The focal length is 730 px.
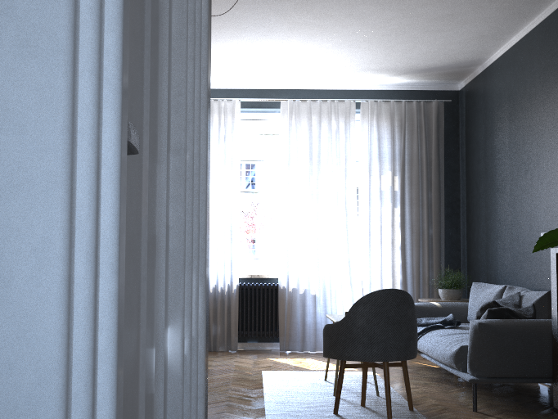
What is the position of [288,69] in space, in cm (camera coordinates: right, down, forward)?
(10, -147, 768)

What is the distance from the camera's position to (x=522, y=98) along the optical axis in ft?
21.0

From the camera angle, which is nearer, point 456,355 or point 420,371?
point 456,355

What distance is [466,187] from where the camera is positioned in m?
8.06

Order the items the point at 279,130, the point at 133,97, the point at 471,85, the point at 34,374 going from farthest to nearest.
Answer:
the point at 279,130, the point at 471,85, the point at 133,97, the point at 34,374

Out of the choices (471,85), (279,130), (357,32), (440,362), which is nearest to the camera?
(440,362)

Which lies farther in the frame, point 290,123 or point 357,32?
point 290,123

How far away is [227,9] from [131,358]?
5.07 m

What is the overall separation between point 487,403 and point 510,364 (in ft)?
1.63

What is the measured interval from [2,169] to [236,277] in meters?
7.53

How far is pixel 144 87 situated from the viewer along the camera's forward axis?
4.09 ft

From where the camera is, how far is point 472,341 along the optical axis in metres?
4.80

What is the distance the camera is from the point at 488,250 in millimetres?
7285

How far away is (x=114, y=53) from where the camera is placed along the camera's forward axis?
1.64ft

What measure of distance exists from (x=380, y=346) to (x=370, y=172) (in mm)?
3756

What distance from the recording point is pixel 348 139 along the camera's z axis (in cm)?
806

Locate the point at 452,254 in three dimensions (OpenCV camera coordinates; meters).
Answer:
(1.95, 0.50, 8.22)

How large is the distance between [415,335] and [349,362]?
2.53 meters

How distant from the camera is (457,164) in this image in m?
8.30

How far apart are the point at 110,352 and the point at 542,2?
19.4ft

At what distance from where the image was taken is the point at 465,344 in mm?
5065

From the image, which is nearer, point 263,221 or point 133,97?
point 133,97

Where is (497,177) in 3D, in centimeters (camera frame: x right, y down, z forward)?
(210, -30, 703)
